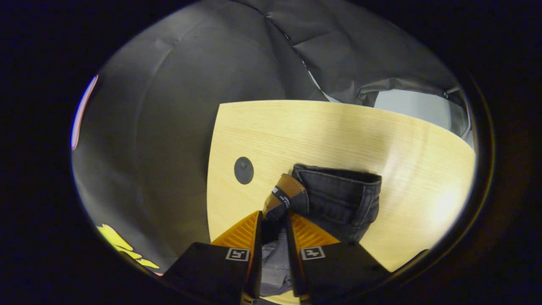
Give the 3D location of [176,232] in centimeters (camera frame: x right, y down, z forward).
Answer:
(-33.5, 30.6, 31.5)

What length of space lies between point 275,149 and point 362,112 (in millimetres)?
155

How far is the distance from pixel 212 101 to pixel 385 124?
1.189ft

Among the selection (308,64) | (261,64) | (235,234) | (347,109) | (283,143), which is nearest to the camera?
(235,234)

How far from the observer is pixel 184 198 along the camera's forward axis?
33.1cm

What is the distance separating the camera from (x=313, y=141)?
19.1 cm

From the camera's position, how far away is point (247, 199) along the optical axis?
283mm

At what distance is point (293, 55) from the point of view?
417mm

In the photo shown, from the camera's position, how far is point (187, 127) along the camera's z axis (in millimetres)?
285

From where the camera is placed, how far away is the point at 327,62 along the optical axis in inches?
19.10

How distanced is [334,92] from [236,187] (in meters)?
0.833

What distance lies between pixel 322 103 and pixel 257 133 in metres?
0.137

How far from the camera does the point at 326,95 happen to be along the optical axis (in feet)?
2.522

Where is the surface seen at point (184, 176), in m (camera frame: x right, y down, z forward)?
(-0.241, 0.063, 0.320)

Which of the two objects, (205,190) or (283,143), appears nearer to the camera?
(283,143)

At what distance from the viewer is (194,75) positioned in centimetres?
23.1

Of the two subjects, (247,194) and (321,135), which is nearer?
(321,135)

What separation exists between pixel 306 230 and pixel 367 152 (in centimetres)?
13.0

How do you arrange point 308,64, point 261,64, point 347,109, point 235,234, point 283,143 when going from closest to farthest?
point 235,234, point 347,109, point 283,143, point 261,64, point 308,64

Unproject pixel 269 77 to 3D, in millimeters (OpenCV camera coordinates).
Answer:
(-8, -274, 359)

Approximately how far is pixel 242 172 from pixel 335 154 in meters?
0.193

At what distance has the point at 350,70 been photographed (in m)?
0.532

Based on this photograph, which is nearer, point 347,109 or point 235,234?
point 235,234
